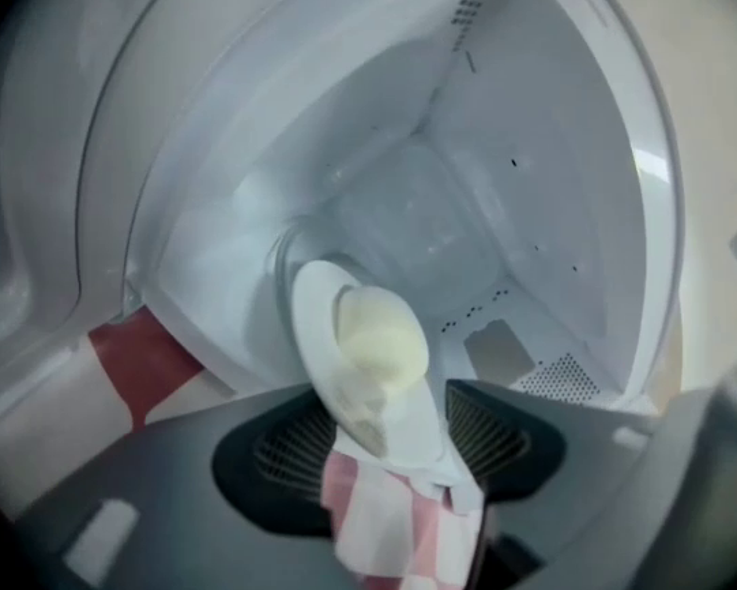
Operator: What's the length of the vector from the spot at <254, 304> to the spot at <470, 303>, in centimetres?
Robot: approx. 34.2 centimetres
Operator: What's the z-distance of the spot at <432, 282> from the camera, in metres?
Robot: approx. 0.341 metres
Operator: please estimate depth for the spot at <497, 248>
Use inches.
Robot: approx. 11.5 inches
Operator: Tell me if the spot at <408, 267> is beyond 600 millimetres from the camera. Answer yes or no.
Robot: no
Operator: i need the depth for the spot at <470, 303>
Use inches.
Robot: approx. 13.6 inches
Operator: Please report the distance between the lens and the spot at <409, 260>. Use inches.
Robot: approx. 12.9 inches
